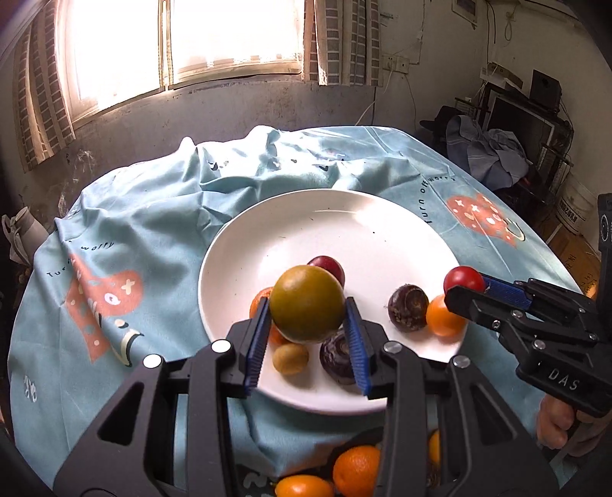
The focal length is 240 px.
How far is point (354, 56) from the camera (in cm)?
65.2
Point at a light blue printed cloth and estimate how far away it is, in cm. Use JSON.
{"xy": [111, 296], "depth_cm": 17.4}
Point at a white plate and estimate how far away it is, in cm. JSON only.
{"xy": [383, 247], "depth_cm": 26.5}
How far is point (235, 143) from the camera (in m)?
0.465
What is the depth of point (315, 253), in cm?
25.6
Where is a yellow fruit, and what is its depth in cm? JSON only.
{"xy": [306, 297], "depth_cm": 10.4}
